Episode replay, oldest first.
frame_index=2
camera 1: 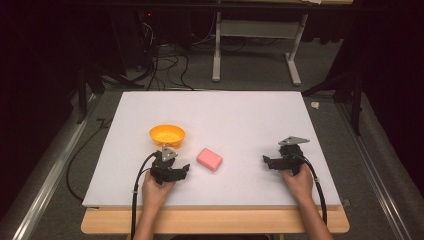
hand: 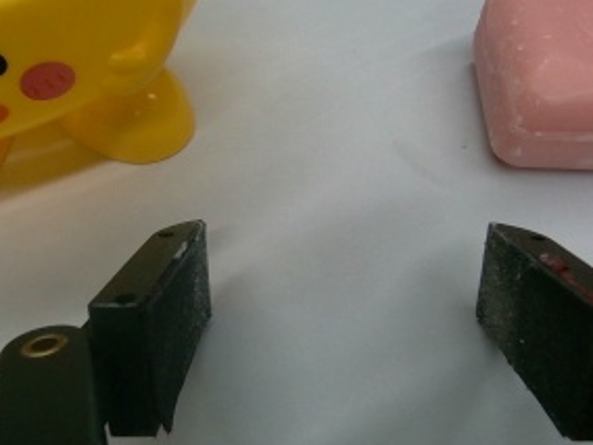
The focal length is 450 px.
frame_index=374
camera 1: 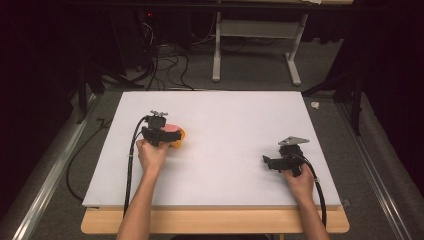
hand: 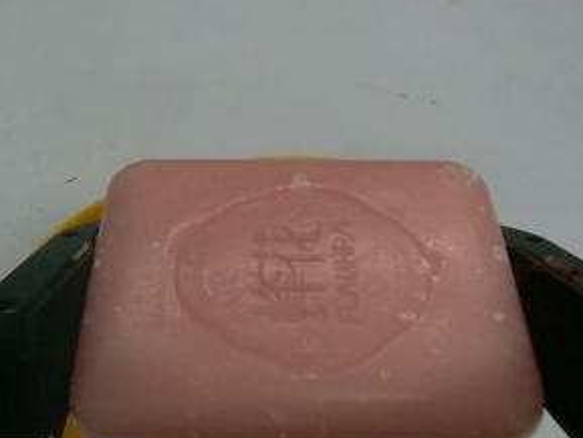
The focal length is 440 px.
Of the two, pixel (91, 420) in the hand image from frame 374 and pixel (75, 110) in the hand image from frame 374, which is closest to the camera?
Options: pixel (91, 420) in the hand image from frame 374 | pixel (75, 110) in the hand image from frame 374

pixel (91, 420) in the hand image from frame 374

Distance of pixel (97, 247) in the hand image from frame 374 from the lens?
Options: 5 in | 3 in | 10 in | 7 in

3 in

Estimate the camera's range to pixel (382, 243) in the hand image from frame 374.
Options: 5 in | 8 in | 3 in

3 in

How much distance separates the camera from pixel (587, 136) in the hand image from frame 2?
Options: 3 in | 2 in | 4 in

4 in

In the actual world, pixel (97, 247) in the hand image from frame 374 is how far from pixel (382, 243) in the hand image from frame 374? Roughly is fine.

2 in

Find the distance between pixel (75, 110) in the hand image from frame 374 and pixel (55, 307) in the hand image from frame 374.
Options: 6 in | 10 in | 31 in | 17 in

6 in

